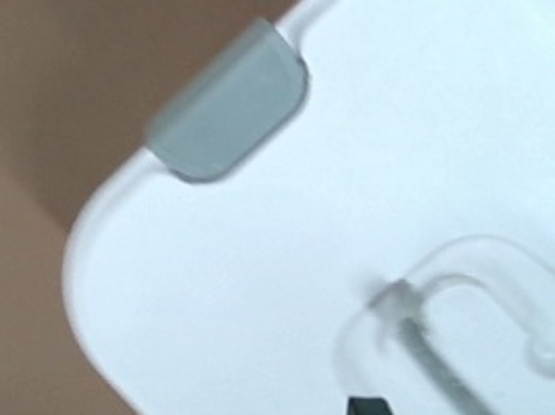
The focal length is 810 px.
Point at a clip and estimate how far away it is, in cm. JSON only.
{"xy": [228, 99], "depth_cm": 30.2}
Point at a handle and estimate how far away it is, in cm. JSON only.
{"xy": [512, 365], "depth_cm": 31.9}
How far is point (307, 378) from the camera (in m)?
0.33
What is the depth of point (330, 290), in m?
0.32
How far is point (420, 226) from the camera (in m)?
0.31
